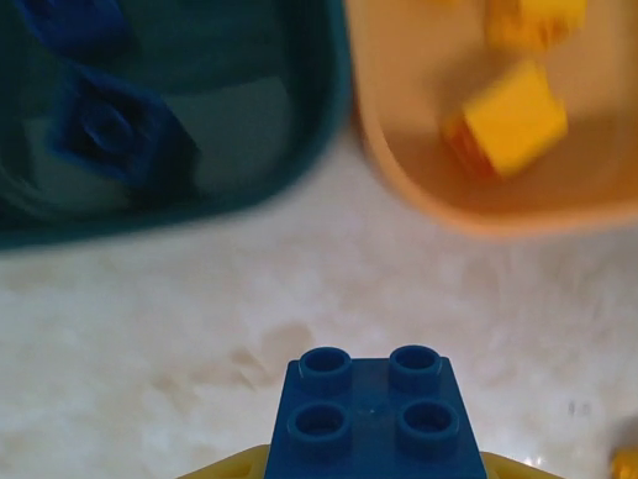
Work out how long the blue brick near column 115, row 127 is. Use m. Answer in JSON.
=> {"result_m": 0.056}
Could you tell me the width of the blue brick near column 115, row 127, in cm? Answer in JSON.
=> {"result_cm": 3.4}
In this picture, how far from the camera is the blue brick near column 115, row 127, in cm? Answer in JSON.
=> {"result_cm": 17.4}
